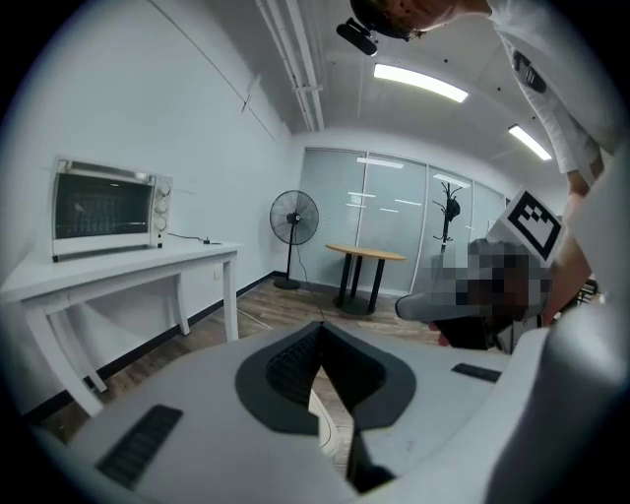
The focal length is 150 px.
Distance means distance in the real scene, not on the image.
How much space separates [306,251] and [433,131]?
3270mm

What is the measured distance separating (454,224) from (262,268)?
3.33 metres

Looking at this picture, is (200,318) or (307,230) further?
(307,230)

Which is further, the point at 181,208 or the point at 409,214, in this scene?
the point at 409,214

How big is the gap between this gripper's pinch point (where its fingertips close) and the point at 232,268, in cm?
73.7

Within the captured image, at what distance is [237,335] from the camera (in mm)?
770

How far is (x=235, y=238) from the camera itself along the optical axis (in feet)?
4.79

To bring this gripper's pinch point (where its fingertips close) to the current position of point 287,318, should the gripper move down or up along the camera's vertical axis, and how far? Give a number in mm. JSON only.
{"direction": "down", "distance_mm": 614}

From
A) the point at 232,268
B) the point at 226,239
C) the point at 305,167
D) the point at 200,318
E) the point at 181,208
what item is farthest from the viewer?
the point at 305,167

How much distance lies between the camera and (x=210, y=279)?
1.15 meters

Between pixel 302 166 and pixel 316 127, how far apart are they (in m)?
0.78

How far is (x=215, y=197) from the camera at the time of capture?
1.08 metres

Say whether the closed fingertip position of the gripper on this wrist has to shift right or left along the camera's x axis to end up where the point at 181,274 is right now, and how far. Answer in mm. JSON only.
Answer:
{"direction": "left", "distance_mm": 1002}

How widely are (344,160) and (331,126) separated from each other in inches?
28.54

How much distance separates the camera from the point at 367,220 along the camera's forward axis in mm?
2284

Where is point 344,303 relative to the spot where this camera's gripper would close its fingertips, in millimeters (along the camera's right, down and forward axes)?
(334, 633, 1734)

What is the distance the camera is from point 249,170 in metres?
1.45

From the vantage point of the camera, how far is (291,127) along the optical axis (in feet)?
7.06

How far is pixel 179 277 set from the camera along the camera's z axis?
0.79m

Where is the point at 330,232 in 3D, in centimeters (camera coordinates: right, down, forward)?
(20.6, -29.1, 238.6)

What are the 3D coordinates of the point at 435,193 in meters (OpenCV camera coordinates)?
(2.014, -0.981, 2.054)

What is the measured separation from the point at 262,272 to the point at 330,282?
43.78 inches

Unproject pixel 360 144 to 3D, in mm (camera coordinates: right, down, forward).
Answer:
(725, -1792, 2132)

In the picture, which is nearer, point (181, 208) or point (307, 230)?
point (181, 208)

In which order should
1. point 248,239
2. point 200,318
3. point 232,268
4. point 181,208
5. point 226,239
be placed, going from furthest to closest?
1. point 248,239
2. point 226,239
3. point 200,318
4. point 181,208
5. point 232,268

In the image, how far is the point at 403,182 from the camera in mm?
2125

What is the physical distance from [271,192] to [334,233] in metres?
1.16
